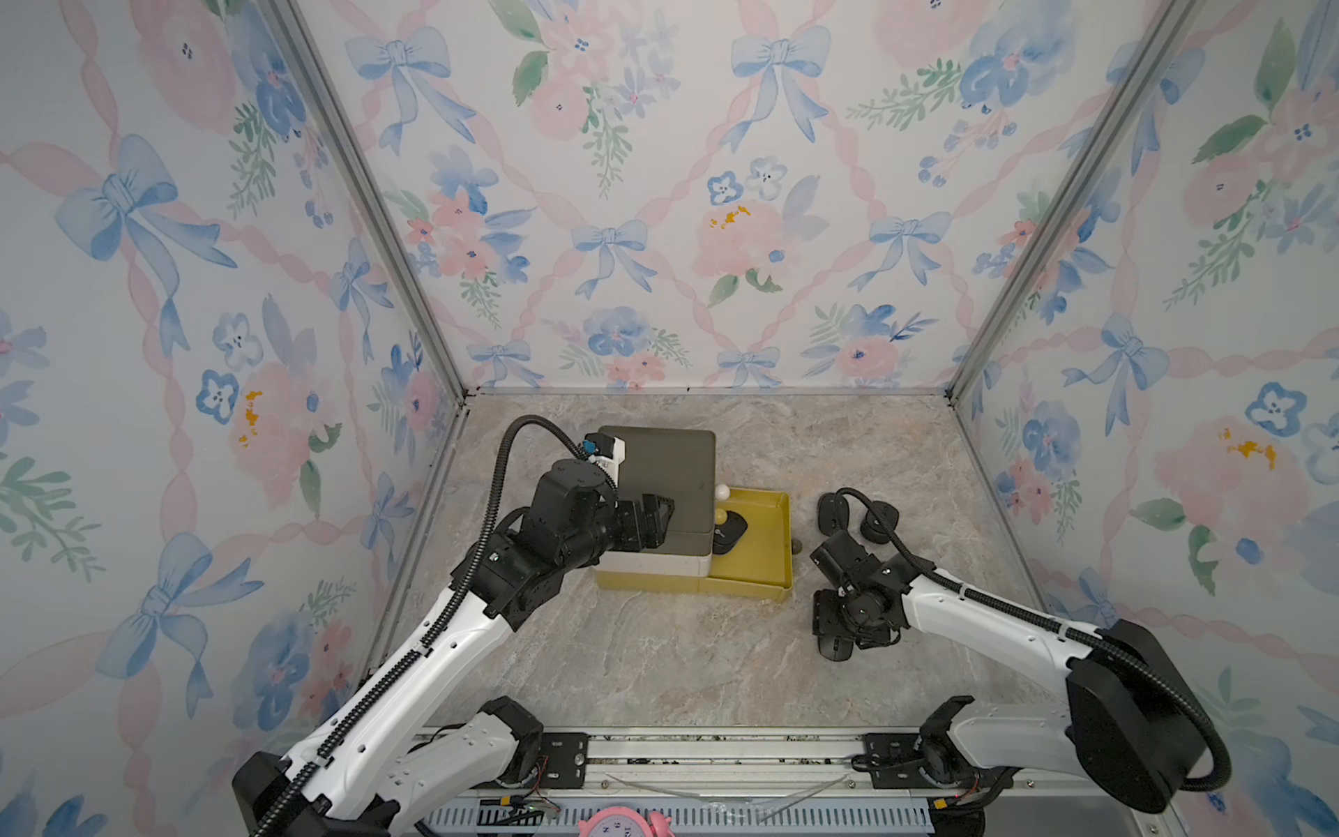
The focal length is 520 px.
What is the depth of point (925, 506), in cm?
103.8
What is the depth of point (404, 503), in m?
1.043
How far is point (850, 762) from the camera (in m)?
0.752
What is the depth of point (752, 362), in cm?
122.1
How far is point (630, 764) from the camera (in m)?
0.769
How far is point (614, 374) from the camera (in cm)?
124.0
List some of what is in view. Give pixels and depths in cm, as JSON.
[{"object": "aluminium base rail", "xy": [663, 768], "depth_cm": 76.3}]
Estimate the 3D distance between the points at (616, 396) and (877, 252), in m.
0.636
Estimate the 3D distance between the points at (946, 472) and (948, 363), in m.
0.284
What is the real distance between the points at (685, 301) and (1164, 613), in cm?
92.9
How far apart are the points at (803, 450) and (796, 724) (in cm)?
54.4
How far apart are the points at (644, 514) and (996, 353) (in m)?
0.932
